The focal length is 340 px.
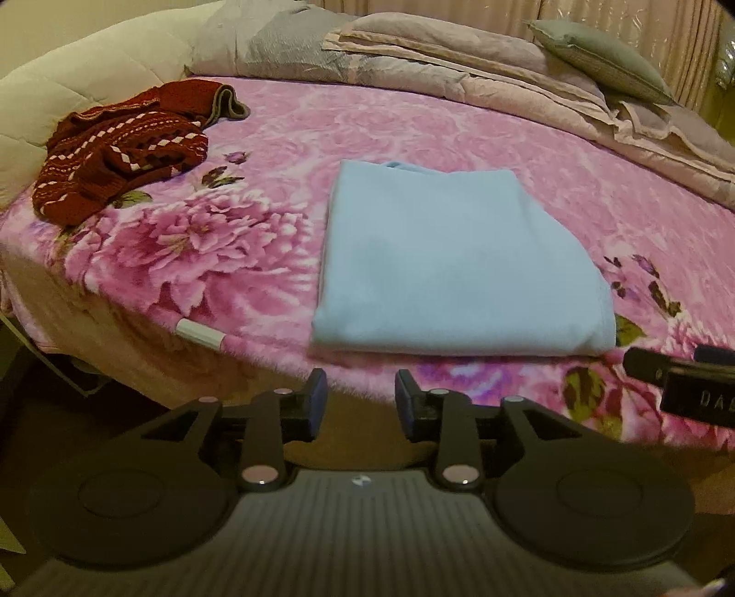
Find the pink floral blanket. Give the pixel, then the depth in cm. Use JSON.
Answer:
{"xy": [257, 239], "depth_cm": 33.9}

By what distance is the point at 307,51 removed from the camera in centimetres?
69.7

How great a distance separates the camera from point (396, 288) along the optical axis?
0.846ft

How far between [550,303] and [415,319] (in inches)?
4.83

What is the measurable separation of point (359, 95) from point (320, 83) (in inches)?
5.42

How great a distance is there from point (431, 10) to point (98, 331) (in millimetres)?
1971

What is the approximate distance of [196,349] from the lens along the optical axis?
0.284 meters

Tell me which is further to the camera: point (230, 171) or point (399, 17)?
point (399, 17)

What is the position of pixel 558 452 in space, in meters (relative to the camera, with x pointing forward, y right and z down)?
(0.061, 0.043, 0.034)

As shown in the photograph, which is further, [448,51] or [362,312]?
[448,51]

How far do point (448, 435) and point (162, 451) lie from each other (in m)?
0.066

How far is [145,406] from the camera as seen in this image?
718 mm

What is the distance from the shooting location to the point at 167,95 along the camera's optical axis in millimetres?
528

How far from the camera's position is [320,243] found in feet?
1.109

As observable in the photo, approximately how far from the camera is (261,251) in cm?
32.7

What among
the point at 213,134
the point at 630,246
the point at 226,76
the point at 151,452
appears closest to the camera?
the point at 151,452

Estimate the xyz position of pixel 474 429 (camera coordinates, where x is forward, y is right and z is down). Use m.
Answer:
(0.078, 0.028, 0.033)

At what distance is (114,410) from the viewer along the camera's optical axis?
697 mm
